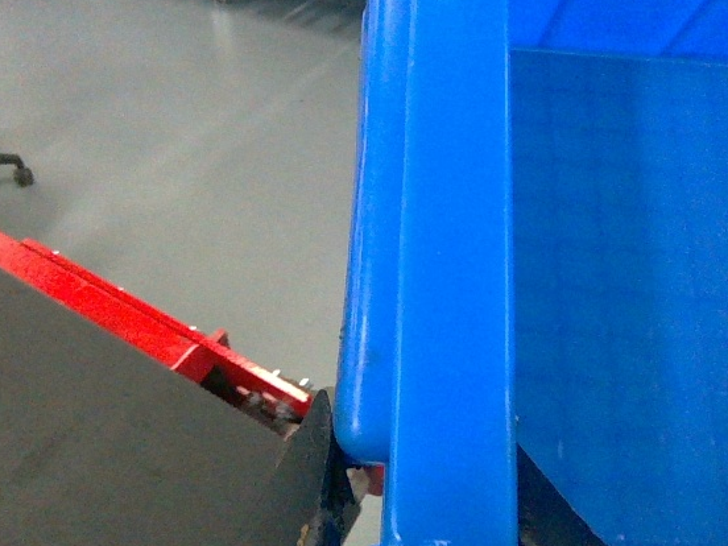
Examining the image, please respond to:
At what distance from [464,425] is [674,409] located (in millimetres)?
207

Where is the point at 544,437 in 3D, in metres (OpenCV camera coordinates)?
(0.077, 0.070, 0.225)

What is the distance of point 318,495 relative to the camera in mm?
68

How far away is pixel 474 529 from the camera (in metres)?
0.063

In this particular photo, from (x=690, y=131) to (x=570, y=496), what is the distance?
0.616 ft

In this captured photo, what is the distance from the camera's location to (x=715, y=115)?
0.889 feet

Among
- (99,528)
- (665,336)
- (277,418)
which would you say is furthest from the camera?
(277,418)

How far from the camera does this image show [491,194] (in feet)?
0.231

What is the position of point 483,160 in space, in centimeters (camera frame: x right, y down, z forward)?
(1.6, -1.5, 7.2)

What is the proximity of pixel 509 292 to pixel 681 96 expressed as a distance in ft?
0.877

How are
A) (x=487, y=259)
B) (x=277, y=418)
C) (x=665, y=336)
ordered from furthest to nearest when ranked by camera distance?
(x=277, y=418)
(x=665, y=336)
(x=487, y=259)

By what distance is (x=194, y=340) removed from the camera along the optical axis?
46.1cm

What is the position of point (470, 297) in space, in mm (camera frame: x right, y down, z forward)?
(13, 3, 67)

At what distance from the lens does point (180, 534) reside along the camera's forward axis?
1.137ft

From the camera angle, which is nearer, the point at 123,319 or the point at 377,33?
the point at 377,33

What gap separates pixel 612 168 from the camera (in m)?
0.260

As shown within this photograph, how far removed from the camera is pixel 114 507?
14.03 inches

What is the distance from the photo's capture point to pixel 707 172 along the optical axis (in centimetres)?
26.1

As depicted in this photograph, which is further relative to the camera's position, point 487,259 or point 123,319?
point 123,319

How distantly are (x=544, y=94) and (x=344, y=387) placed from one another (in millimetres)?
241

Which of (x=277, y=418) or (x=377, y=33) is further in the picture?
(x=277, y=418)

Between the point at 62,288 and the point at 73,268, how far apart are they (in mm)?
32
